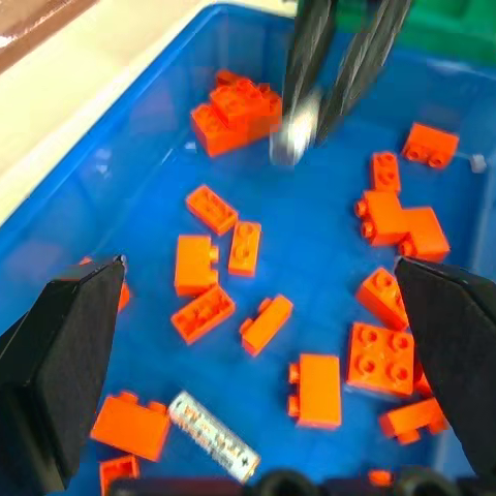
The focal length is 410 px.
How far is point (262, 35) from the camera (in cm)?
27.3
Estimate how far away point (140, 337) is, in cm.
20.7
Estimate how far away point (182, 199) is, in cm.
25.3
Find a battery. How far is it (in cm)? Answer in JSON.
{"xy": [188, 413], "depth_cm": 17.7}
